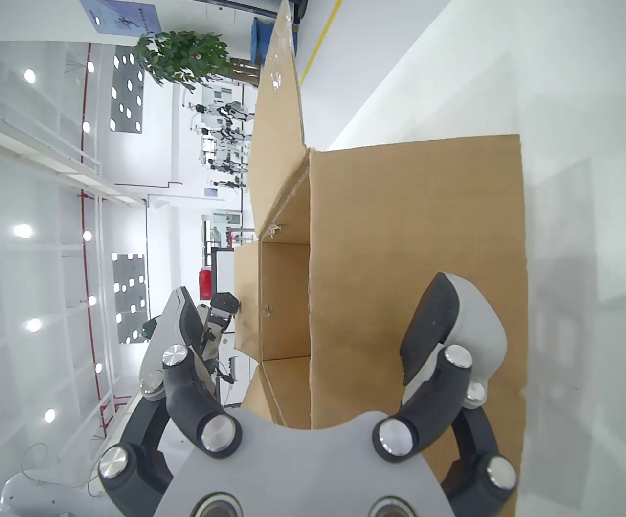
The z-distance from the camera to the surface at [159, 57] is 91.6 inches.
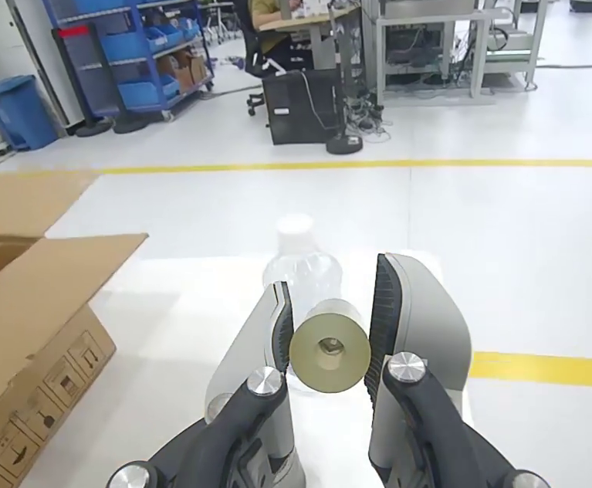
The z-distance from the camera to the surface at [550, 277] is 51.3 inches.
